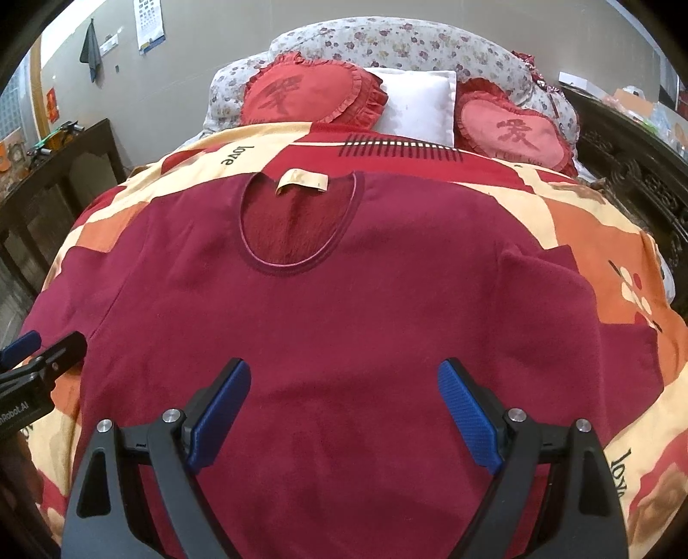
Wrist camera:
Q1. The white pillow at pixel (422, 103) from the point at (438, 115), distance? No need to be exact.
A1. about 2 inches

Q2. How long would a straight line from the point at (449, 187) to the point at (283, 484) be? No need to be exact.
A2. about 9 inches

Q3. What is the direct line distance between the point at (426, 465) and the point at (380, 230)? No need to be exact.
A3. about 6 inches

